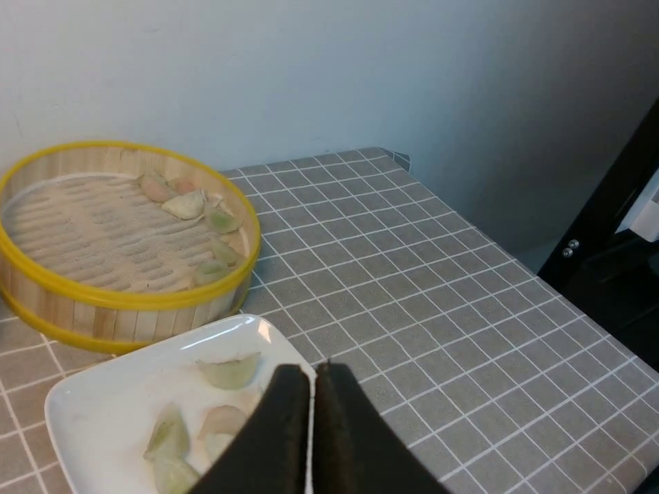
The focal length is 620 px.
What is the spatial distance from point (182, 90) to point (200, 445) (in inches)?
16.49

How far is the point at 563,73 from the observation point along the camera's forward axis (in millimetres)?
1257

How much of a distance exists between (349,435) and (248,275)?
21.19 inches

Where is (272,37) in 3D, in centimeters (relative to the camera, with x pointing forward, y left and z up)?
(75.8, 6.9, 25.6)

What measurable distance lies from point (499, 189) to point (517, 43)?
1.343ft

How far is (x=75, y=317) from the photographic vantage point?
0.526 m

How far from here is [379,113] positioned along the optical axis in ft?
3.236

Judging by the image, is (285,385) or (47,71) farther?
(47,71)

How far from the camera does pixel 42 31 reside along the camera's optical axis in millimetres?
586

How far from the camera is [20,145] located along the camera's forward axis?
2.117 feet

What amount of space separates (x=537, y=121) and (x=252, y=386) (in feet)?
3.254

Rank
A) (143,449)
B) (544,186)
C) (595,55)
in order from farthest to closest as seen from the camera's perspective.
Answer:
(544,186)
(595,55)
(143,449)

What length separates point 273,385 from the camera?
0.332 ft

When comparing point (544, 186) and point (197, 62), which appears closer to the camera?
point (197, 62)

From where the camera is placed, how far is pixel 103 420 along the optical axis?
19.38 inches

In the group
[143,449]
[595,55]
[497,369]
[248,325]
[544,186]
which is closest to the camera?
[143,449]

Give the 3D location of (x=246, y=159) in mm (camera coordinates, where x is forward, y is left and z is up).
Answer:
(870, 117, 124)

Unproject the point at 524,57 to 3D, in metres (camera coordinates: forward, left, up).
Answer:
(1.134, -0.347, 0.338)

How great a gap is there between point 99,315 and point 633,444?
56.2 centimetres

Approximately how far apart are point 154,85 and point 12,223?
8.70 inches

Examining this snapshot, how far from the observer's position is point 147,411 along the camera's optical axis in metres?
0.512

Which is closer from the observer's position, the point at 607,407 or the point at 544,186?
the point at 607,407

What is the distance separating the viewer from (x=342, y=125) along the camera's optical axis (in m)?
0.948
